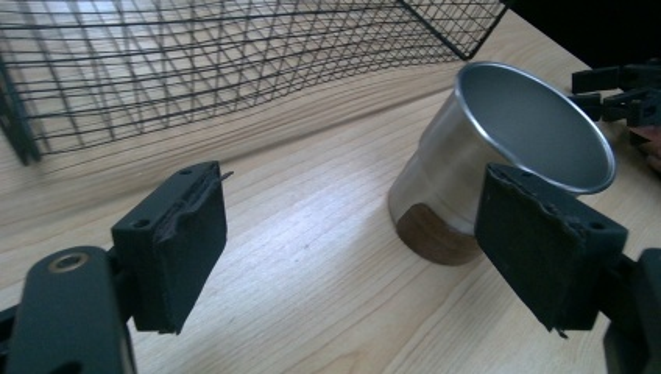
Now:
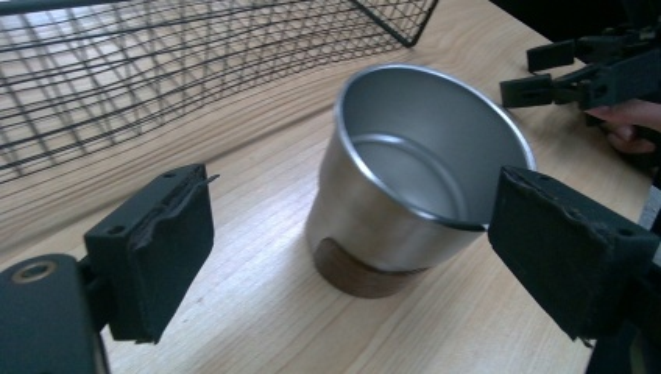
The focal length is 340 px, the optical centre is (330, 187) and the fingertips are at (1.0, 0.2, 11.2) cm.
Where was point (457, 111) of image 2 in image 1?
[541, 110]
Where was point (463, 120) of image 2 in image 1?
[545, 118]
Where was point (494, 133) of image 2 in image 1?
[573, 130]
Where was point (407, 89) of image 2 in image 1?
[501, 86]
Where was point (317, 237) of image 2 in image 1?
[406, 205]
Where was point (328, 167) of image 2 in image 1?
[439, 137]
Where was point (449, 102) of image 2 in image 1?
[535, 101]
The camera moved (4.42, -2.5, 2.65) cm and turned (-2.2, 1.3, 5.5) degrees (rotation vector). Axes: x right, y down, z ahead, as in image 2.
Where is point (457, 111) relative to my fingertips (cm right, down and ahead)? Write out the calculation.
Same point in image 1: (541, 110)
Lens distortion: small
With the camera's turn undone = (541, 110) rotated by (2.2, -1.3, -5.5) degrees = (524, 78)
Disparity in x = 524 - 457 = 67 px
Pixels from centre = 524 - 330 = 194 px
Depth = (focal length * move right - pixels from centre * move ahead) / disparity = (340 * 4.42 - 194 * 2.65) / 67 = (1502.8 - 514.1) / 67 = 988.7 / 67 = 14.8 cm
Right of the camera = (x - centre x) * depth / focal length = (457 - 330) * 14.8 / 340 = 5.5 cm
Down from the camera = (y - centre y) * depth / focal length = (111 - 187) * 14.8 / 340 = -3.3 cm
From the fingertips = (right, down, depth) - fingertips = (5.5, -3.3, 14.8) - (1.0, 0.2, 11.2) = (4.5, -3.5, 3.6) cm
If I closed now, would that point be between the fingertips? no
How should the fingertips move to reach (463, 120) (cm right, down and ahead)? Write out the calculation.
Same point in image 1: (545, 118)
Lens distortion: small
With the camera's turn undone = (545, 118) rotated by (2.2, -1.3, -5.5) degrees = (528, 85)
Disparity in x = 528 - 463 = 65 px
Pixels from centre = 528 - 330 = 198 px
Depth = (focal length * move right - pixels from centre * move ahead) / disparity = (340 * 4.42 - 198 * 2.65) / 65 = (1502.8 - 524.7) / 65 = 978.1 / 65 = 15.0 cm
Right of the camera = (x - centre x) * depth / focal length = (463 - 330) * 15.0 / 340 = 5.9 cm
Down from the camera = (y - centre y) * depth / focal length = (120 - 187) * 15.0 / 340 = -3.0 cm
From the fingertips = (right, down, depth) - fingertips = (5.9, -3.0, 15.0) - (1.0, 0.2, 11.2) = (4.9, -3.2, 3.8) cm
If I closed now, would that point be between the fingertips? no
